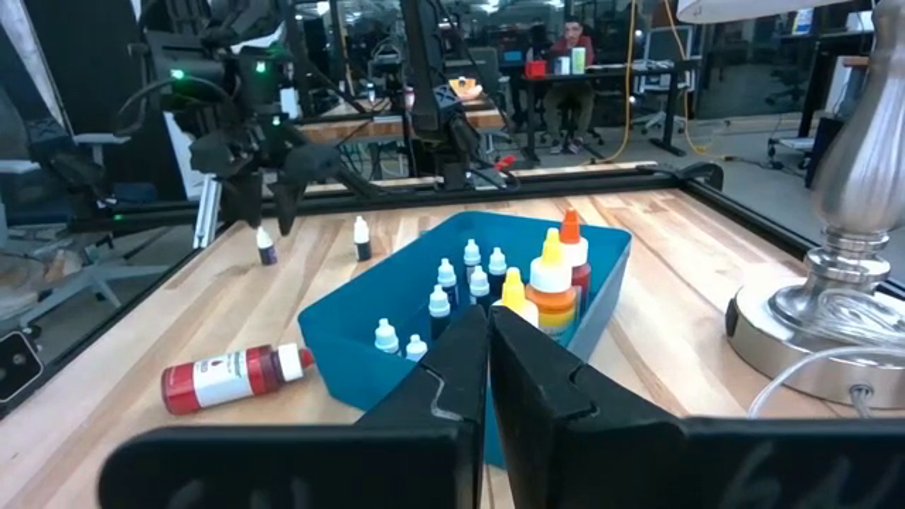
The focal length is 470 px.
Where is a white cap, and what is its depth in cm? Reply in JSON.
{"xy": [287, 351], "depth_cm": 35.4}
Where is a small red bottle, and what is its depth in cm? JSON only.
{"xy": [236, 375], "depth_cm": 33.6}
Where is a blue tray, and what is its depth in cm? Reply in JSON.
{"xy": [385, 294], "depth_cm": 40.3}
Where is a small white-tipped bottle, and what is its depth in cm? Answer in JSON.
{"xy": [359, 231], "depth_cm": 56.7}
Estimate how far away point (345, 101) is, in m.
1.735
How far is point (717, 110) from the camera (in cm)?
435.3
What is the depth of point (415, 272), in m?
0.438
